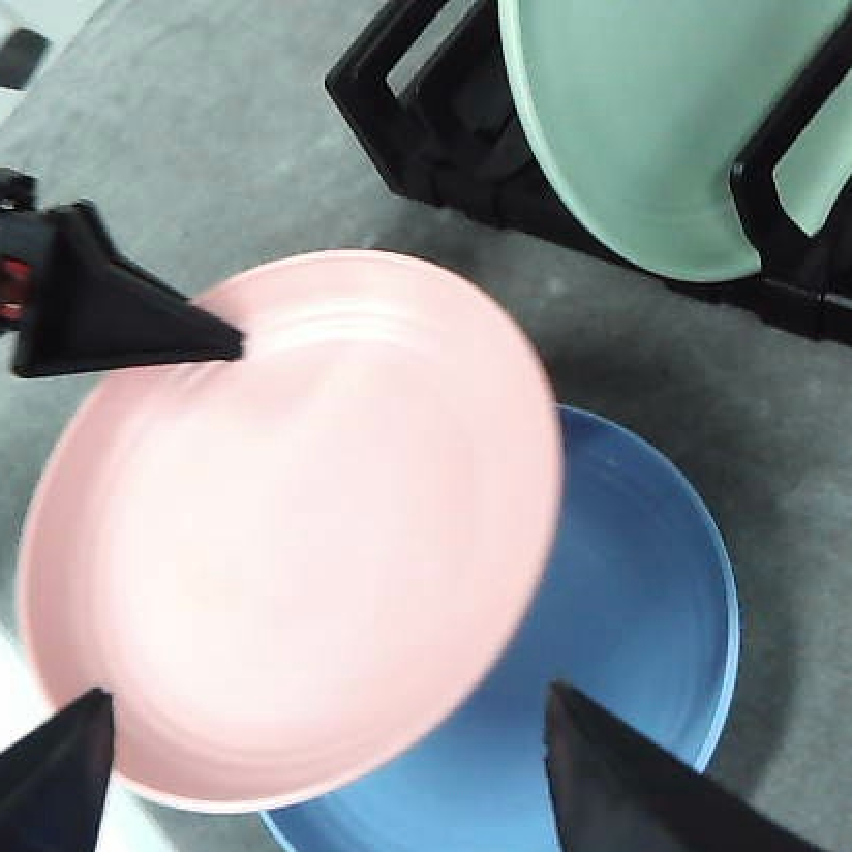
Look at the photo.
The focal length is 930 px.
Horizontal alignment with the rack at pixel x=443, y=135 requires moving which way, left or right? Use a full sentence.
Compared with the jaws, the rack at pixel x=443, y=135 is off to the right.
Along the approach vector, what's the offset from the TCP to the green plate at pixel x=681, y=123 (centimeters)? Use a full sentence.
The green plate at pixel x=681, y=123 lies ahead of the gripper tips, along the gripper axis, by 26.0 cm.
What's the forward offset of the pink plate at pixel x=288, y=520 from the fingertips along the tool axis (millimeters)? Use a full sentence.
The gripper's remaining advance to be level with the pink plate at pixel x=288, y=520 is 206 mm.
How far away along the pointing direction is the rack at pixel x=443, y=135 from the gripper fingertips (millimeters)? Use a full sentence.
The approach-axis offset between the TCP and the rack at pixel x=443, y=135 is 372 mm.
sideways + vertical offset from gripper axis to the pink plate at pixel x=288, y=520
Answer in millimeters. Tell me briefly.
Go 14 mm left and 58 mm down.
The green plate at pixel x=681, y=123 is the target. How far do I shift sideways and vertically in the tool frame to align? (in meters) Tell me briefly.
Move 0.128 m right and 0.075 m up.
